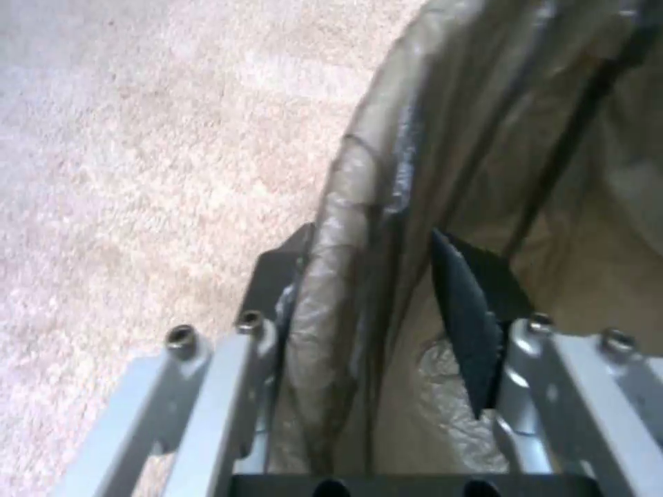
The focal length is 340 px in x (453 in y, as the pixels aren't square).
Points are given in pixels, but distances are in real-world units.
(1) Between the point at (180, 299) and the point at (166, 257), how far is it?
Solution: 1.5 inches
(2) So which is further, the point at (117, 119) or the point at (166, 257)?
Solution: The point at (117, 119)
(3) What distance separates the point at (106, 263) from the camera?
Solution: 12.9 inches
(4) Guess how far the point at (47, 121) is from the lens.
Solution: 14.8 inches
